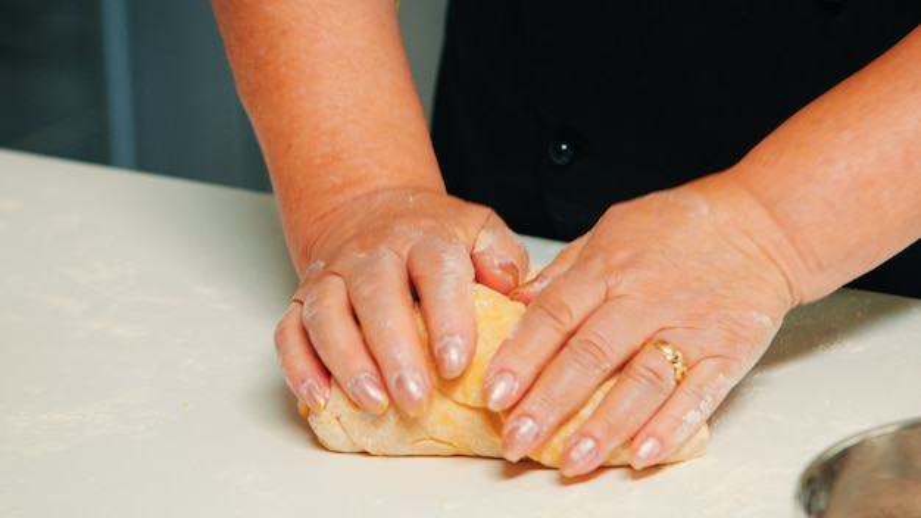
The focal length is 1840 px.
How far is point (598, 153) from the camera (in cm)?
101.2
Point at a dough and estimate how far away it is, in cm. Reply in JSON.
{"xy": [459, 408], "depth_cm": 78.0}
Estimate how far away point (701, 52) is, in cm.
95.9
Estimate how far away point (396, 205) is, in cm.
85.8
